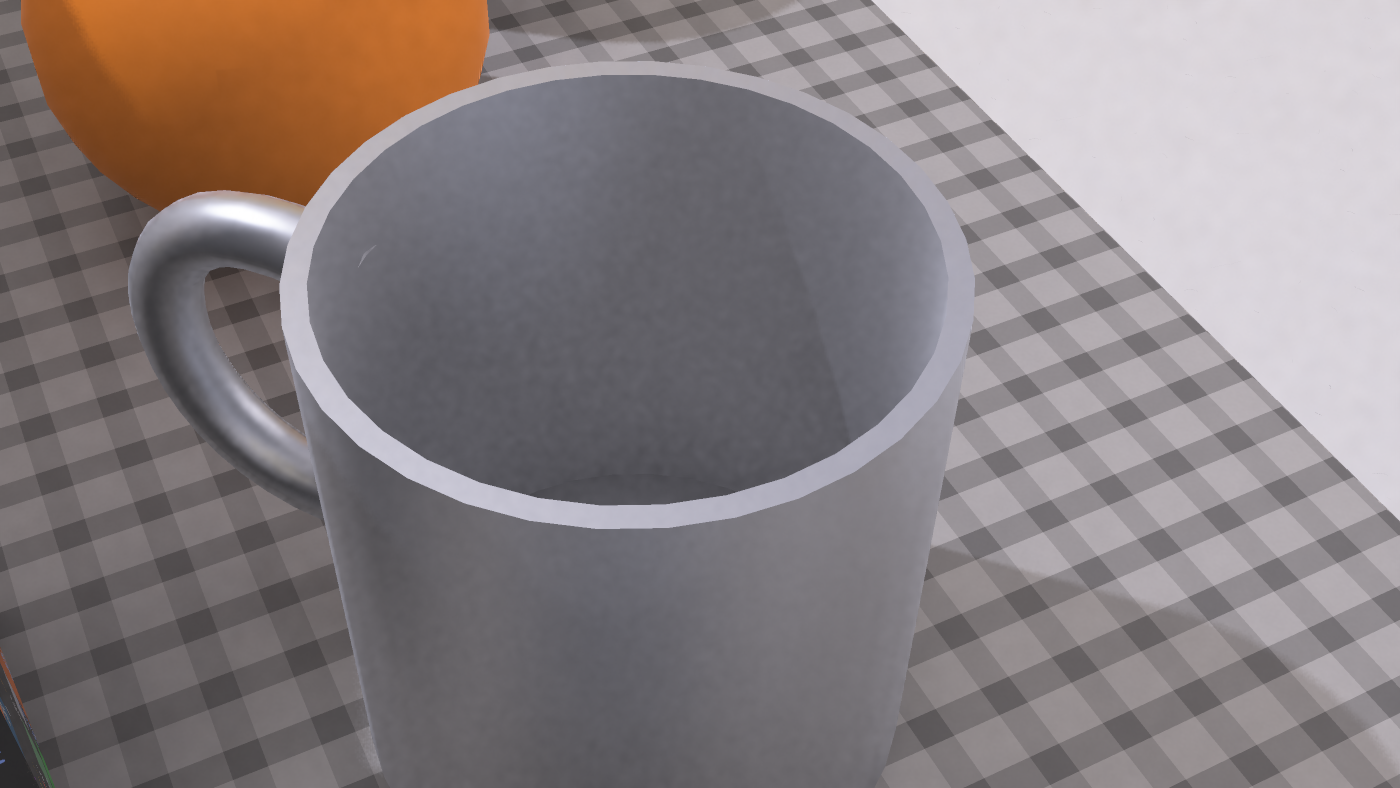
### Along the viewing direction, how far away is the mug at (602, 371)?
25.4 cm

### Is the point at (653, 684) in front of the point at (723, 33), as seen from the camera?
yes

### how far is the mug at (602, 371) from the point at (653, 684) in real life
8.0 cm

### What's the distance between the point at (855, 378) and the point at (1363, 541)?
9.7 cm

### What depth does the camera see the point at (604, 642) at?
17.8 cm

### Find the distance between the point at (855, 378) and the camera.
23.3 cm

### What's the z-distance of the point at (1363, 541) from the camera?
27.1 cm

